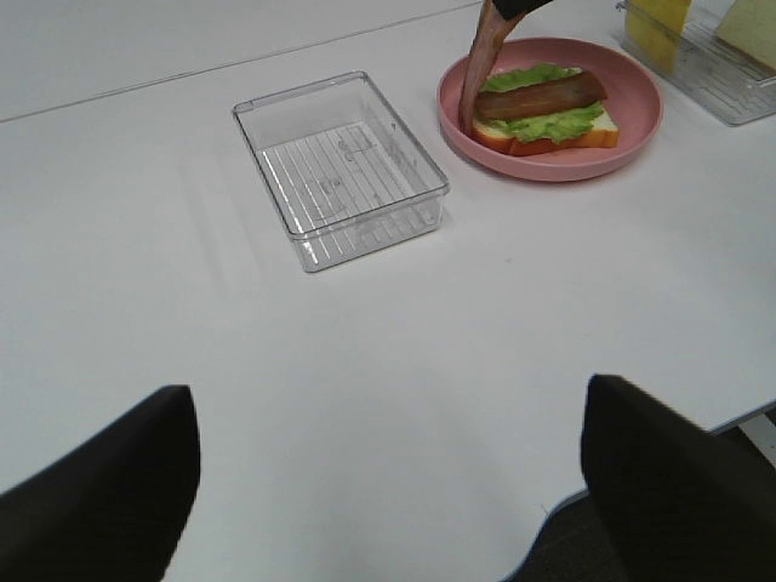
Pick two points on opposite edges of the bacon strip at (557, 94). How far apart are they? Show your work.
True span ~ 12.2 cm
Opposite edges: (477, 111), (602, 85)
Apparent span = sqrt((602 - 477)**2 + (111 - 85)**2) = 128 px
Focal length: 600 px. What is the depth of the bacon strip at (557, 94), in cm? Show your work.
Distance = focal length * true span / apparent span = 600 * 12.2 / 128 = 57.2 cm
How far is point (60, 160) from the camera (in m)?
0.58
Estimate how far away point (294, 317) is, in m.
0.45
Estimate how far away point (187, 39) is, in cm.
73.5
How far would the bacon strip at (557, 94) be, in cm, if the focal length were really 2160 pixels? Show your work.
Distance = focal length * true span / apparent span = 2160 * 12.2 / 128 = 205.9 cm
